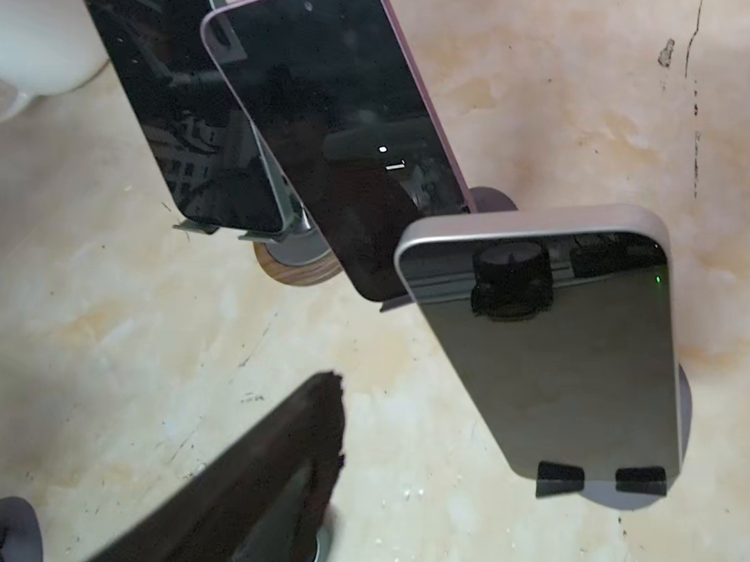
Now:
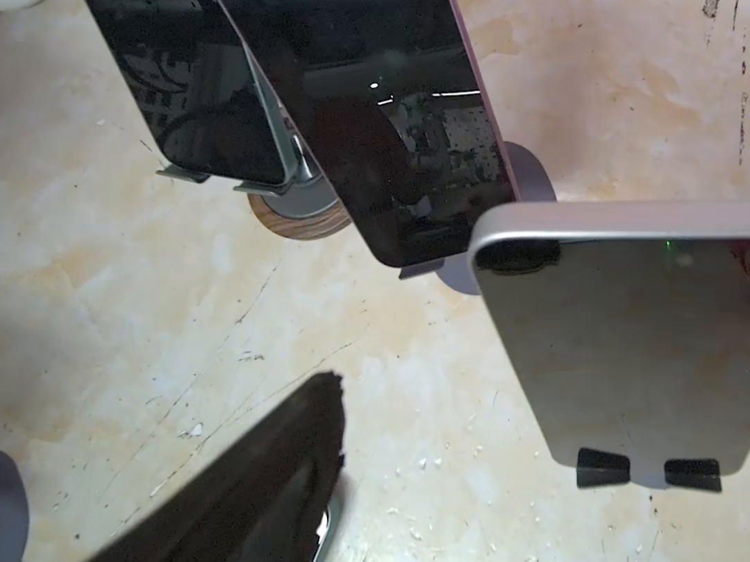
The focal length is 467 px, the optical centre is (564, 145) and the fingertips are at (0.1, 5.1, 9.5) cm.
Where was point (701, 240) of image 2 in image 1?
[574, 237]
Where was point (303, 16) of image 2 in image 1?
[293, 87]
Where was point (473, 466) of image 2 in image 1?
[454, 495]
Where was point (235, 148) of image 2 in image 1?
[250, 208]
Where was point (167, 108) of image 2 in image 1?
[189, 177]
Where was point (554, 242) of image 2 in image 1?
[467, 245]
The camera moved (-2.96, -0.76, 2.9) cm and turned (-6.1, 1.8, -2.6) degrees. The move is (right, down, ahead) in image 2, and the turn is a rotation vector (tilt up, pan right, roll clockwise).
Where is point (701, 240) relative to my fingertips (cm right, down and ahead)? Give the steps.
In image 1: (574, 237)
Lens distortion: small
With the camera's turn undone = (574, 237) rotated by (6.1, -1.8, 2.6) degrees = (556, 186)
Parallax in x = 556 - 701 = -145 px
Pixels from centre = 556 - 564 = -8 px
Depth = (focal length * move right - pixels from centre * move ahead) / parallax = (467 * (-2.96) - (-8) * 2.9) / (-145) = (-1382.32 - (-23.2)) / (-145) = -1359.12 / (-145) = 9.4 cm
Right of the camera = (x - centre x) * depth / focal length = (701 - 564) * 9.4 / 467 = 2.8 cm
Down from the camera = (y - centre y) * depth / focal length = (240 - 145) * 9.4 / 467 = 1.9 cm
Offset = (right, down, depth) - fingertips = (2.8, 1.9, 9.4) - (0.1, 5.1, 9.5) = (2.7, -3.2, -0.1) cm
Would the fingertips close on that exact spot? no
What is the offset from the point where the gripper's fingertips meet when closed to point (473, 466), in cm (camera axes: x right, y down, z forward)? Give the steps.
In image 1: (454, 495)
Lens distortion: small
With the camera's turn undone = (454, 495) rotated by (6.1, -1.8, 2.6) degrees = (433, 420)
Parallax in y = 420 - 466 = -46 px
Pixels from centre = 420 - 145 = 275 px
Depth = (focal length * move down - pixels from centre * move ahead) / parallax = (467 * (-0.76) - 275 * 2.9) / (-46) = (-354.92 - 797.5) / (-46) = -1152.42 / (-46) = 25.1 cm
Right of the camera ~ -4.9 cm
Down from the camera ~ 16.2 cm
Offset = (right, down, depth) - fingertips = (-4.9, 16.2, 25.1) - (0.1, 5.1, 9.5) = (-5.0, 11.1, 15.6) cm
Would the fingertips close on that exact spot? no
